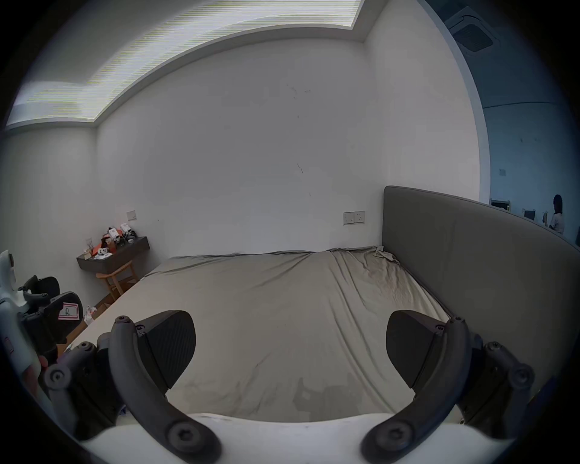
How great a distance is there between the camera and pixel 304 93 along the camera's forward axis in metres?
1.005

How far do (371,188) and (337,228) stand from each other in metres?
0.417

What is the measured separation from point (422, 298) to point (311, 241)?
89.5cm

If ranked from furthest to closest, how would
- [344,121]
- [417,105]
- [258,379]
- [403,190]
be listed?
[344,121] > [403,190] > [417,105] > [258,379]

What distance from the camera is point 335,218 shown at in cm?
129.5

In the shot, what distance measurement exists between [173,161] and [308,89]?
1237 millimetres

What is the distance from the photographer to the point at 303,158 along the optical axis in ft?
3.827

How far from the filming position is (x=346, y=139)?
3.628 ft

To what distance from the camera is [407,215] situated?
2.946ft

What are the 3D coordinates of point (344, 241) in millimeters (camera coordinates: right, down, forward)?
(445, 74, 1350)

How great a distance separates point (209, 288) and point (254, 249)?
529 mm

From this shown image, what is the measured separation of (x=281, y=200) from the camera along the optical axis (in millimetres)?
1267

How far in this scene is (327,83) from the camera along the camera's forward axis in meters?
0.967

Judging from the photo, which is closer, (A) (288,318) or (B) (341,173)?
(A) (288,318)

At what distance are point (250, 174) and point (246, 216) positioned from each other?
0.320 m

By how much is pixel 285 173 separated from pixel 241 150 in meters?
0.376

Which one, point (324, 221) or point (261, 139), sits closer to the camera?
point (261, 139)

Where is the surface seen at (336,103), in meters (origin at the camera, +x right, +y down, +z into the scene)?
(0.348, -0.964, 1.021)

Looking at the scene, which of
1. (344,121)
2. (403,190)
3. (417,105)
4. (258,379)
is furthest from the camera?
(344,121)

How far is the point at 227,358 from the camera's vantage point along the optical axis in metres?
0.498

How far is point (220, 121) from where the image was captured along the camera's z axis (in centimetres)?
108.1

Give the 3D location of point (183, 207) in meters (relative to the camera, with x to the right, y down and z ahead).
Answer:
(-0.924, -0.215, 1.300)

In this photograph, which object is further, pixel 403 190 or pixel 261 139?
pixel 261 139
